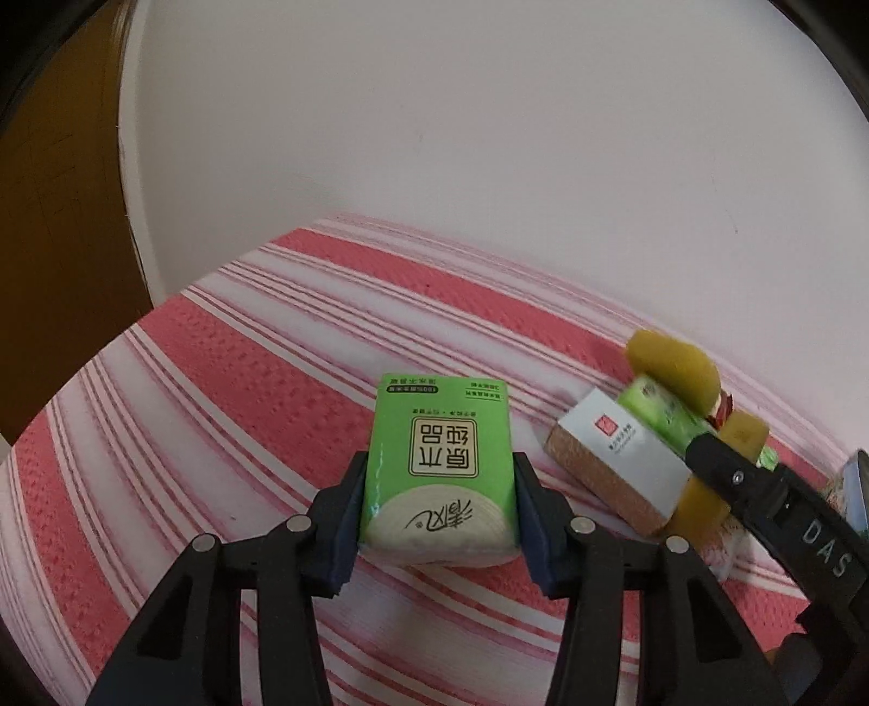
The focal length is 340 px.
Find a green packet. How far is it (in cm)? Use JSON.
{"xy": [439, 501], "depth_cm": 9.4}
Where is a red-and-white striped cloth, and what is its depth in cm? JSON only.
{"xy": [233, 403], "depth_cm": 17.6}
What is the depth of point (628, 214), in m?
0.28
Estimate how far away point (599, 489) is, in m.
0.15
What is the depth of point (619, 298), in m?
0.34
